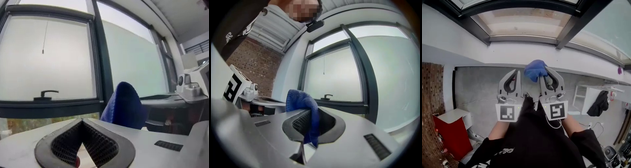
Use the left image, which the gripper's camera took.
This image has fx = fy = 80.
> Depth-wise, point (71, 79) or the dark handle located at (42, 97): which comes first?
dark handle located at (42, 97)
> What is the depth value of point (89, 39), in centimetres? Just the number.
67.5
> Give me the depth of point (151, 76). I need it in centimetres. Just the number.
123.7
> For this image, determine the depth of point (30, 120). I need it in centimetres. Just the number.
39.6
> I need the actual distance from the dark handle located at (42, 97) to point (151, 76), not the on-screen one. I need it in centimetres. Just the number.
137.6
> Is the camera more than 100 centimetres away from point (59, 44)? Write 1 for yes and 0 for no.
0
